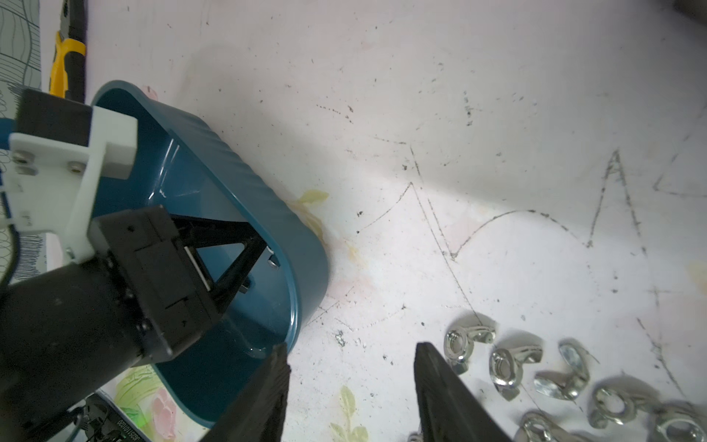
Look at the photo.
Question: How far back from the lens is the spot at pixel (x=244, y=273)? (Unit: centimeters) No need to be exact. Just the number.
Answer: 17

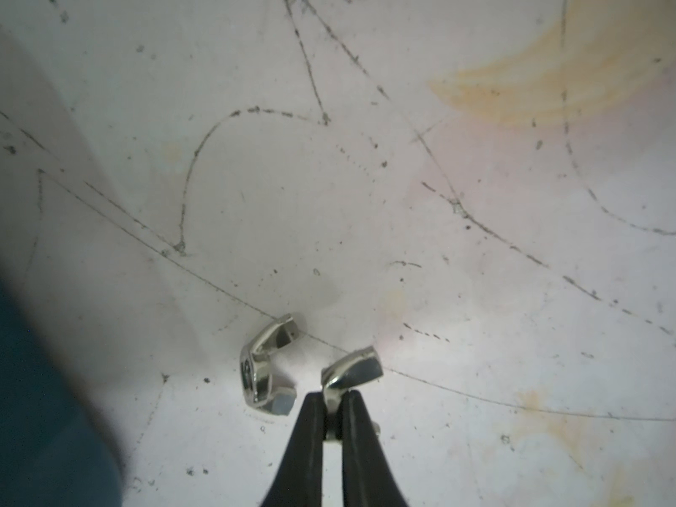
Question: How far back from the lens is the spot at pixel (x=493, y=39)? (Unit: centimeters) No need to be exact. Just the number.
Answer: 10

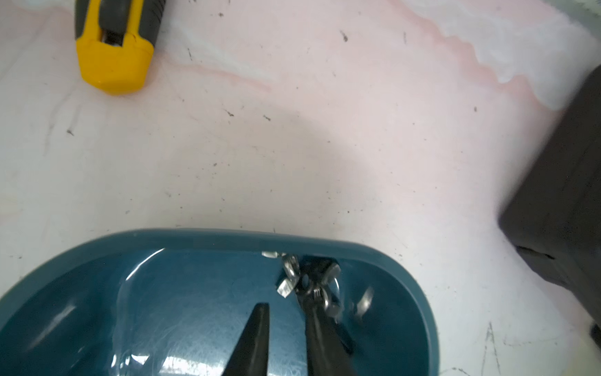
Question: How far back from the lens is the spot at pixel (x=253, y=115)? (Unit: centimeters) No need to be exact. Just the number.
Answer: 14

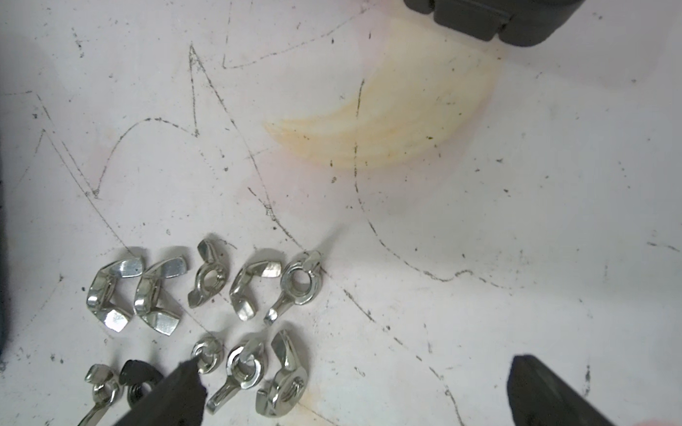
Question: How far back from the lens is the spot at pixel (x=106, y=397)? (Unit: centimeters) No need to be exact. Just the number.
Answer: 19

